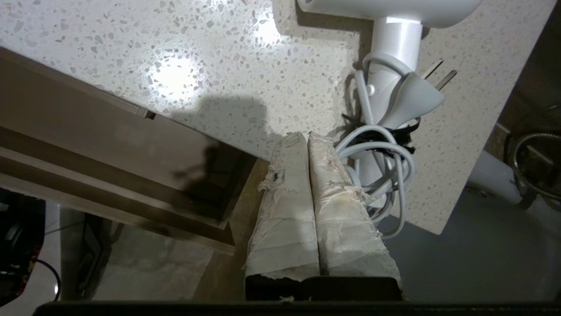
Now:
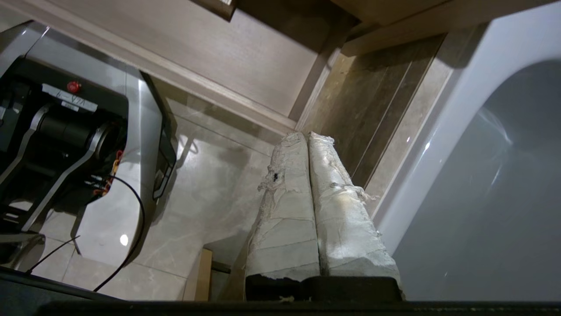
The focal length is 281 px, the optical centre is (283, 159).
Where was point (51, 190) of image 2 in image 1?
out of view
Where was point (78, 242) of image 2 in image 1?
out of view
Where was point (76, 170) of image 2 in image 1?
out of view
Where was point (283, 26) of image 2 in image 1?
hidden
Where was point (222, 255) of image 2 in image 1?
out of view
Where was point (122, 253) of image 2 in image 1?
out of view
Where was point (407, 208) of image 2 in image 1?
out of view
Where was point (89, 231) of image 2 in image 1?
out of view
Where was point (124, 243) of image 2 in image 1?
out of view
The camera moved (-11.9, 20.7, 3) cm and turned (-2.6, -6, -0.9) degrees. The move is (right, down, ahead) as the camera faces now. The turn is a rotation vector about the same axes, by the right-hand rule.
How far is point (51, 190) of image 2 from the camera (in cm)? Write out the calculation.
Match in image 1: out of view, so can't triangulate
Depth by eye: about 75.1 cm
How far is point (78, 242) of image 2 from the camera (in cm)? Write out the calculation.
Match in image 1: out of view, so can't triangulate
Depth by eye: about 78.0 cm
